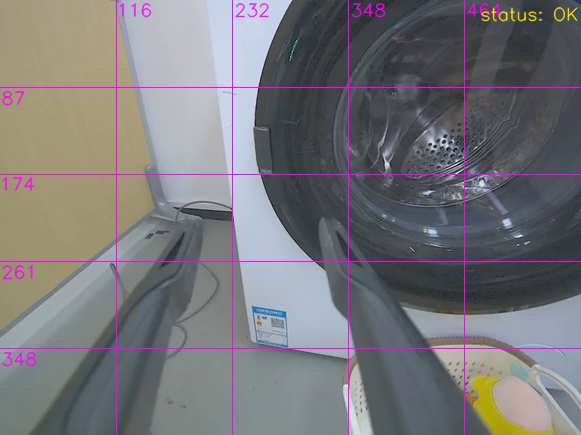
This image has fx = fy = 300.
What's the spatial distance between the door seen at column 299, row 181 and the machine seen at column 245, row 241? 162 millimetres.
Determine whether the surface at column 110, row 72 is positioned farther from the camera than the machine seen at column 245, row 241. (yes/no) Yes.
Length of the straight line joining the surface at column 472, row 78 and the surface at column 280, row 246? 341 millimetres.
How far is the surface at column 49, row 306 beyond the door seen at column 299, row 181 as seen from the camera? 337 millimetres.
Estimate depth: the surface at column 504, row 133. 385 millimetres.
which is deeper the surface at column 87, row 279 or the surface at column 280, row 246 The surface at column 87, row 279.
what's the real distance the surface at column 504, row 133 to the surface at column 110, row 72 973 millimetres.
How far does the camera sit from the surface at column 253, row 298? 563 millimetres.
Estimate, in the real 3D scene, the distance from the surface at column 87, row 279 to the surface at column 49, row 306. 124 millimetres.
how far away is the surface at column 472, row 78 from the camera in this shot 356 millimetres.
